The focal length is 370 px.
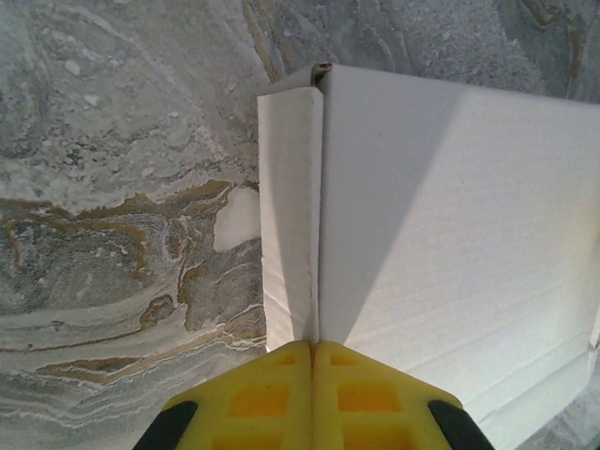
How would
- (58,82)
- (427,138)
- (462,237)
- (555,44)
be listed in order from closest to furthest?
(58,82) → (427,138) → (462,237) → (555,44)

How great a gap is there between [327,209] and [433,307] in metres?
0.061

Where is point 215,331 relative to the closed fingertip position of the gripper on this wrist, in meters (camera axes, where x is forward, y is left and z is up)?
(0.015, 0.028, 0.004)

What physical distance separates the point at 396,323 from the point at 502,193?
6.2cm

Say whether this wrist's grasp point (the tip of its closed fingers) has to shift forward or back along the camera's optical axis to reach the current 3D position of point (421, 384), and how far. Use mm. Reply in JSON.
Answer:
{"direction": "back", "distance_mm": 25}

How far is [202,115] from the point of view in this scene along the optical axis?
0.094m

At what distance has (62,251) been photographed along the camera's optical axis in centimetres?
8.3

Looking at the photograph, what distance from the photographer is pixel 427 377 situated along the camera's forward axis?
13.3cm

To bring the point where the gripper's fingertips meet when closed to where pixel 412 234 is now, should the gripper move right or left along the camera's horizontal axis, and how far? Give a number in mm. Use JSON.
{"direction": "right", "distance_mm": 30}

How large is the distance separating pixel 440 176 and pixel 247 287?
2.58 inches

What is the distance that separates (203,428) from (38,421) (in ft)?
0.193

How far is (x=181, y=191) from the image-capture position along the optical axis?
3.72 inches

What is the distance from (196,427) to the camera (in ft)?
0.185

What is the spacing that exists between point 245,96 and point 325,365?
0.071 metres

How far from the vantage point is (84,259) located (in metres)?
0.085

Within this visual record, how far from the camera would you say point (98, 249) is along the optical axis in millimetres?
87

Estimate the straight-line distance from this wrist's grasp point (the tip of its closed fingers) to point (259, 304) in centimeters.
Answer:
2.8

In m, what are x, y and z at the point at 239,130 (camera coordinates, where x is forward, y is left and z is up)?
(0.100, 0.018, 0.026)

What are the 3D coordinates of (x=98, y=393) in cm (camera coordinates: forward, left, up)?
(9.3, 5.3, -4.3)

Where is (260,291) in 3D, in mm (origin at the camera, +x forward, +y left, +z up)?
(114, 14, -20)

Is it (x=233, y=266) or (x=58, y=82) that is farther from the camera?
(x=233, y=266)

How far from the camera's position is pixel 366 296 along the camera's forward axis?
101 millimetres

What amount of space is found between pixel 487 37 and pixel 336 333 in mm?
136

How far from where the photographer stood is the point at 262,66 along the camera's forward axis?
100 millimetres

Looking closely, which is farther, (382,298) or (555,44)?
(555,44)

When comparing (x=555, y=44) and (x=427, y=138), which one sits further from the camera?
(x=555, y=44)

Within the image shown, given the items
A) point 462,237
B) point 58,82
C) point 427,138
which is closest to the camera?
point 58,82
